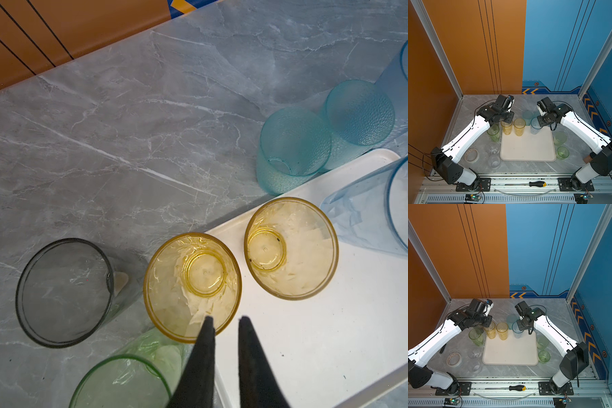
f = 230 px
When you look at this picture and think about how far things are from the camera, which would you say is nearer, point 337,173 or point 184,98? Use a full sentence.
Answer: Of point 337,173 and point 184,98, nearest the camera position is point 337,173.
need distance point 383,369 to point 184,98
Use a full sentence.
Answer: The estimated distance from point 184,98 to point 383,369 is 47.8 cm.
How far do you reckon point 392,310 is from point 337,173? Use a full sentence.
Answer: The straight-line distance between point 392,310 and point 337,173 is 19.7 cm.
